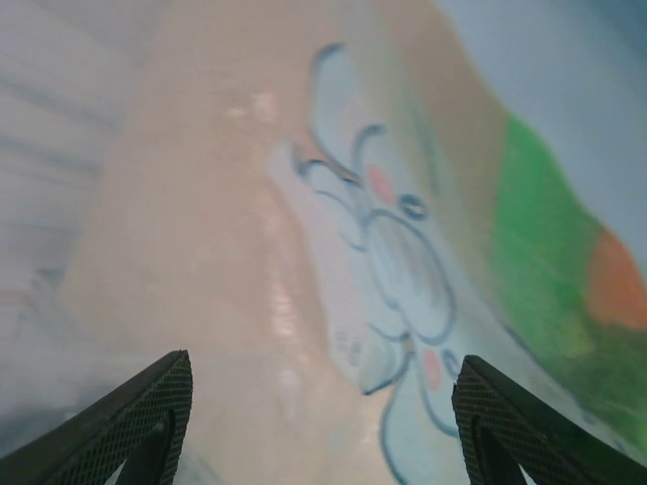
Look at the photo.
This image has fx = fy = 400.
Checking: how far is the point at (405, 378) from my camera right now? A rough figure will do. approximately 12 inches
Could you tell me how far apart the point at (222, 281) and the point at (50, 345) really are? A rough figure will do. approximately 13 inches
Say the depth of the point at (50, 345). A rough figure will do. approximately 22 inches
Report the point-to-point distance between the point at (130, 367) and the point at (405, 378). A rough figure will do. approximately 13 inches
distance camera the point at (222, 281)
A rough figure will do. approximately 16 inches
